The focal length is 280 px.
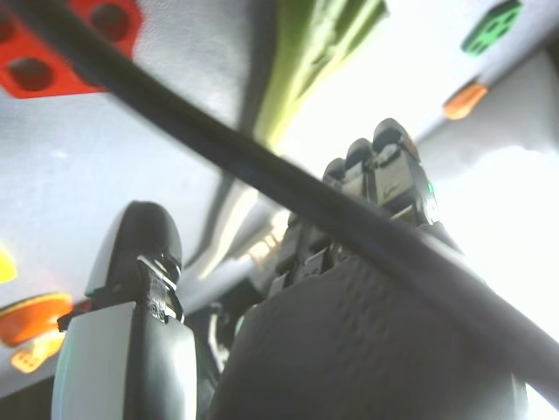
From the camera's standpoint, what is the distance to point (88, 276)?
25.7cm

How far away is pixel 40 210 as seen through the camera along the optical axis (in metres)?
0.152

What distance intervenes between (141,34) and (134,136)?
2.16 inches

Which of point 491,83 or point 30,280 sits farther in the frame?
point 491,83

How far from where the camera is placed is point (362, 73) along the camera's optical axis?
196 mm

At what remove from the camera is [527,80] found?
375 millimetres

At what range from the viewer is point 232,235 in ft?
1.035

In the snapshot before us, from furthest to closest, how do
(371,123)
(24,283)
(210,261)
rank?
1. (210,261)
2. (371,123)
3. (24,283)

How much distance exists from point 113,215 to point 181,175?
5.4 cm

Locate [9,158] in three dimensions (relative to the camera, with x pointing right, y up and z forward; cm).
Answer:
(-11.9, 2.5, 11.5)

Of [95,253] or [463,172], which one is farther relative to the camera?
[463,172]

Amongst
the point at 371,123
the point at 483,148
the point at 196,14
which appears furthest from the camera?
the point at 483,148

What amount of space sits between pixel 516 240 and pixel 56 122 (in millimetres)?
578

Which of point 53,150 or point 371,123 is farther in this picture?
point 371,123

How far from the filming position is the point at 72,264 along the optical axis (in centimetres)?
22.3

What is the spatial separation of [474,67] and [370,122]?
0.130 metres

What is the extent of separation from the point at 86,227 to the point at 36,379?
589 millimetres

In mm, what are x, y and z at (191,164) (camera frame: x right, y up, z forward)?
(-70, 36, 189)

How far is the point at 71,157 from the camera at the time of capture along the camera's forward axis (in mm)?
132

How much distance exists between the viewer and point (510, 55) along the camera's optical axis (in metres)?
0.319

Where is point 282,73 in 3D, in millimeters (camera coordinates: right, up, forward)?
(-6, 69, 135)

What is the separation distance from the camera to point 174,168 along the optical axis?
0.602 ft

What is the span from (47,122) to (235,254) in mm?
380
